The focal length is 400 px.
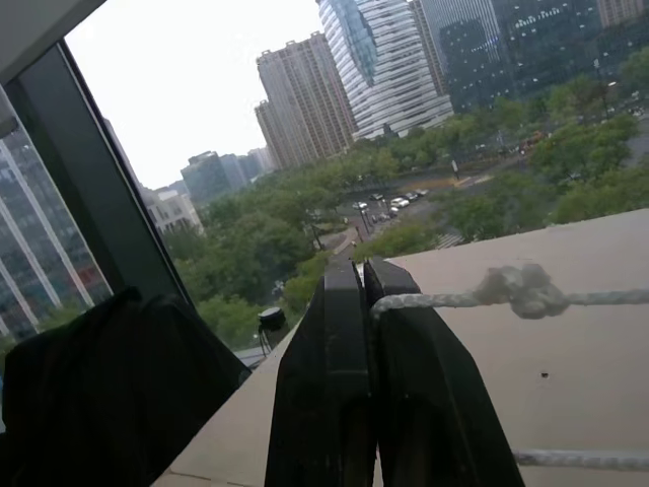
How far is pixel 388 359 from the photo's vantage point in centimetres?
6.5

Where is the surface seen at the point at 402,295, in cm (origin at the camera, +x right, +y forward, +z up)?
(1.4, 7.4, -1.0)

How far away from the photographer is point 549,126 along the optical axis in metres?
0.898

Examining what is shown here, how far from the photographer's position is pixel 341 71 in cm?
104.1

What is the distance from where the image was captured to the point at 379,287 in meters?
0.077

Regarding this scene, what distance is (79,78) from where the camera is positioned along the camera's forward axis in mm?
1398

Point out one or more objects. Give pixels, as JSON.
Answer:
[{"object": "knot", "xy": [527, 293]}]

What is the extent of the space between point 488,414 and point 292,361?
31mm

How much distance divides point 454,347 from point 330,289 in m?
0.025

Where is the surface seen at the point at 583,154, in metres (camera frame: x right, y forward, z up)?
(0.572, 0.881, 0.197)

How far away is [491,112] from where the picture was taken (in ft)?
3.060

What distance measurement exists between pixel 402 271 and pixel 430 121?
98.4 cm

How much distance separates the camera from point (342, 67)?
1.035 meters

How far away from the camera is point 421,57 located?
3.128 ft

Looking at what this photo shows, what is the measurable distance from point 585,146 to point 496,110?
0.682 feet
